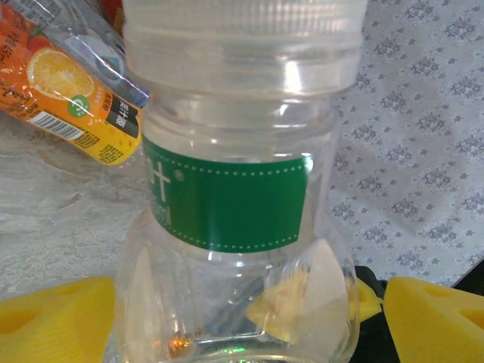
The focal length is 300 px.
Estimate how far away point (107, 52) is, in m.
0.314
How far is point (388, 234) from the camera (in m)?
0.655
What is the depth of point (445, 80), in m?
0.592
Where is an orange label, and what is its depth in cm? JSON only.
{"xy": [48, 91], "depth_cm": 19.8}
